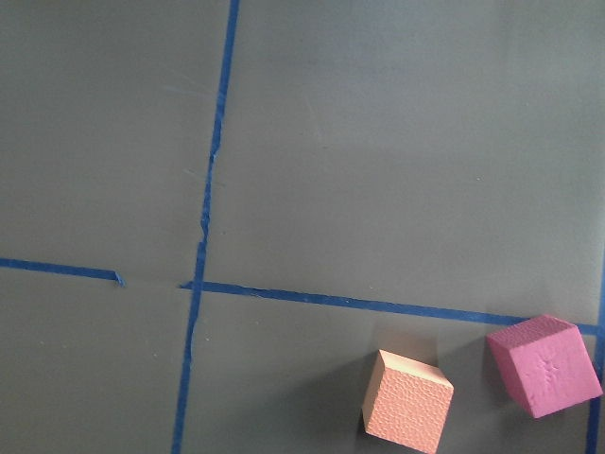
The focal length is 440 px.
What's the camera depth reading for pixel (x=566, y=422)? I need it in millimetres. Return JSON.
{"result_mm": 415}
What distance is pixel (x=287, y=249) from the camera at? I need it in millimetres. Return JSON.
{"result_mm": 445}
depth of pixel (x=147, y=194)
I need it in millimetres. Return JSON.
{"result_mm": 459}
In this picture, how far from the camera is pixel (x=63, y=417)? I need it in millimetres. Return JSON.
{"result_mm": 456}
